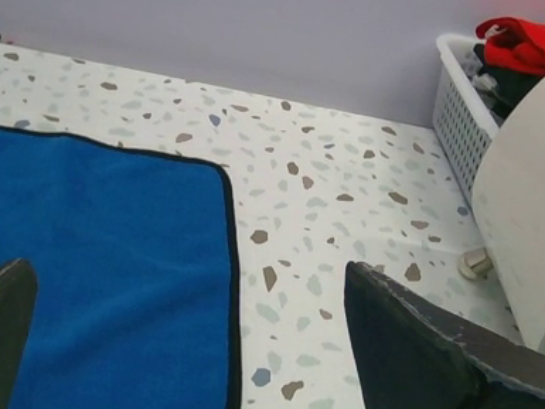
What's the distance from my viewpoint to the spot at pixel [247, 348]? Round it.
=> 40 centimetres
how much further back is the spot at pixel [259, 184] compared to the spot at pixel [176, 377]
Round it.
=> 18 centimetres
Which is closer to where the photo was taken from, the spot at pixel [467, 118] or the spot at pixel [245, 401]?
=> the spot at pixel [245, 401]
